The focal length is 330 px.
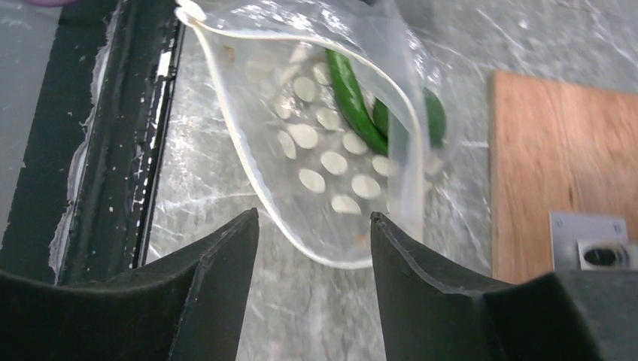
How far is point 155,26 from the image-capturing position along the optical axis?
1.198 ft

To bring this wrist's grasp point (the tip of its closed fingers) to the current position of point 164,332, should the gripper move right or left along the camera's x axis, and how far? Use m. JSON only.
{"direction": "left", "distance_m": 0.026}

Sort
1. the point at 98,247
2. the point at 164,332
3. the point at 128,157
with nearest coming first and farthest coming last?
the point at 164,332 < the point at 98,247 < the point at 128,157

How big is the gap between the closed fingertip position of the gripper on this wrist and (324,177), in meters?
0.206

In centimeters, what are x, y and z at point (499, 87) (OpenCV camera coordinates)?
(21.6, -11.2, 39.9)

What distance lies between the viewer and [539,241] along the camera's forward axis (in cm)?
36.4

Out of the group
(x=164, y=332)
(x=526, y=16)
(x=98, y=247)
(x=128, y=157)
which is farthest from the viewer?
(x=526, y=16)

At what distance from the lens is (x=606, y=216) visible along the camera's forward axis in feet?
1.252

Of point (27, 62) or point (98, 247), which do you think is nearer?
point (98, 247)

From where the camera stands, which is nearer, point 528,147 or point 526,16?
point 528,147

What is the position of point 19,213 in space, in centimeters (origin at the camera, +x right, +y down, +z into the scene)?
(-28.7, 3.2, 30.4)

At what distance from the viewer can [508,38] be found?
17.07 inches

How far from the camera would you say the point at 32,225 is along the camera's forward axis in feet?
0.995

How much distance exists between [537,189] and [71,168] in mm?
502

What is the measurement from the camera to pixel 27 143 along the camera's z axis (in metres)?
0.318

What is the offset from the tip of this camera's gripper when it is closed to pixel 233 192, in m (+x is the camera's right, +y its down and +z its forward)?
(-0.090, -0.005, 0.192)

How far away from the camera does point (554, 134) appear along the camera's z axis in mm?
397

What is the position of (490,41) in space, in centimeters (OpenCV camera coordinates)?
(21.9, -18.2, 42.9)

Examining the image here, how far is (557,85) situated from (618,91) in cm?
10.6

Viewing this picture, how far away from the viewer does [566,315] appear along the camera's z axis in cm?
3.3

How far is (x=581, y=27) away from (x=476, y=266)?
1.242ft

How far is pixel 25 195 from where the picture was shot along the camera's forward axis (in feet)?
1.011

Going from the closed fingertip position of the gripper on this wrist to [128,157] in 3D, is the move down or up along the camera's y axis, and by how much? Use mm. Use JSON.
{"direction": "up", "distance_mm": 41}

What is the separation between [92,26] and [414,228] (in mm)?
396

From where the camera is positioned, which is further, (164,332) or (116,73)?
(116,73)

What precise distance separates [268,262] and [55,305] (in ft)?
0.976

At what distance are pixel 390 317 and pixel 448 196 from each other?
29.9cm
